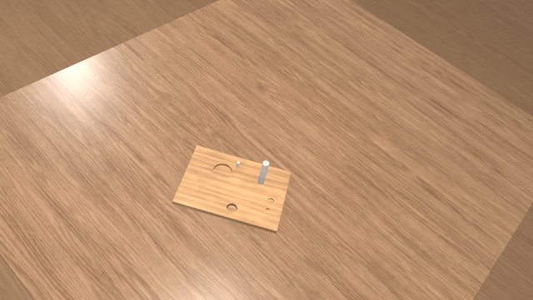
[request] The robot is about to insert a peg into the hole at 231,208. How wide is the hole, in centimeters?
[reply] 1.8
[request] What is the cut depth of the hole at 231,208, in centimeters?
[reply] 0.7
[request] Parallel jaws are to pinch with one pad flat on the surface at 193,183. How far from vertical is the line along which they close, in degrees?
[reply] 0
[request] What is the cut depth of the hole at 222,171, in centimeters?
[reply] 0.5
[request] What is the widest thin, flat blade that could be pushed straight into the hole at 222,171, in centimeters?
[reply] 3.4
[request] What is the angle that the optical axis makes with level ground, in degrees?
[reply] 51
